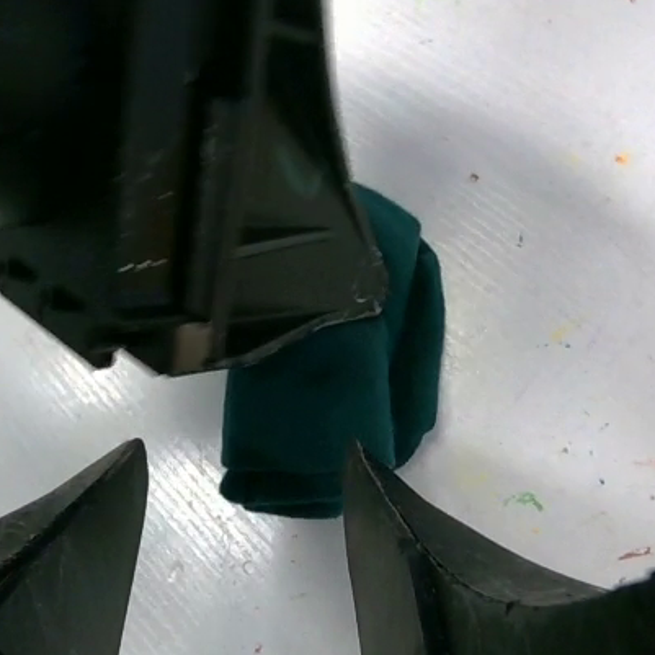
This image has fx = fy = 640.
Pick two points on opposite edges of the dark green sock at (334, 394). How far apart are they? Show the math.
Actual size ≈ 9.8 cm
Opposite edges: (254, 511), (433, 252)
Apparent size = √((433 − 254)² + (511 − 252)²) = 315 px
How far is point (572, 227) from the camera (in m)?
0.20
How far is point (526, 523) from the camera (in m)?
0.19
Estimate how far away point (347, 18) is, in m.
0.23
